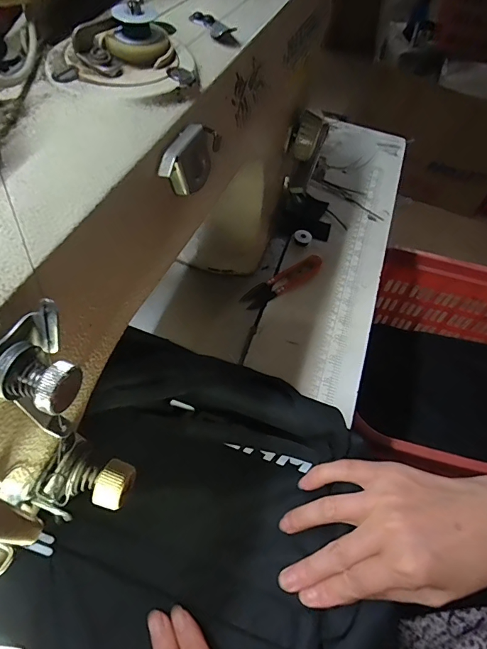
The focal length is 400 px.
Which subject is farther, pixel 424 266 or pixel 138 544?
pixel 424 266

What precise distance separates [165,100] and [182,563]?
28.8 centimetres

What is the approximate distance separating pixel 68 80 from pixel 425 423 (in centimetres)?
86.2

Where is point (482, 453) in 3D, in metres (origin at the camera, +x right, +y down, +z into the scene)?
(0.472, 0.255, 0.795)

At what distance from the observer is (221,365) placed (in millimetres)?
321

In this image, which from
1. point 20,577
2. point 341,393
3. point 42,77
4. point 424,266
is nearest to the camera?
point 42,77

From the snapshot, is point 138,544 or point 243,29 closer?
point 243,29

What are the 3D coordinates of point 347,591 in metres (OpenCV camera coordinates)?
(0.067, 0.173, 0.260)

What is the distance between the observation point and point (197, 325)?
1.290ft

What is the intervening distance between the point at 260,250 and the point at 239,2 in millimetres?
222

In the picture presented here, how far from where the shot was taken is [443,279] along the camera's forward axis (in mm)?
800

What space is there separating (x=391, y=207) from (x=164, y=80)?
1.327 ft

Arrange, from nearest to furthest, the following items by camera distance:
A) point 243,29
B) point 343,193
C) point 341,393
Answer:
point 243,29, point 341,393, point 343,193

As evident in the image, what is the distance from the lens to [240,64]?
22.8 centimetres

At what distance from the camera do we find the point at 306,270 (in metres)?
0.447

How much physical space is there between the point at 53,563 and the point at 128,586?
53mm

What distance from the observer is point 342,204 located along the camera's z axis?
50.9 centimetres

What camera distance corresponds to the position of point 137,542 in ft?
0.942

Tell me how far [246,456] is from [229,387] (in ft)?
0.205

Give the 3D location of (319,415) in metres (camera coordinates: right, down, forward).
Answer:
(0.056, 0.067, 0.296)

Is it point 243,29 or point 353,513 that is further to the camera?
point 353,513

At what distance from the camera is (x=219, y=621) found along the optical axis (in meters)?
0.264

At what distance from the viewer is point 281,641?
263 mm
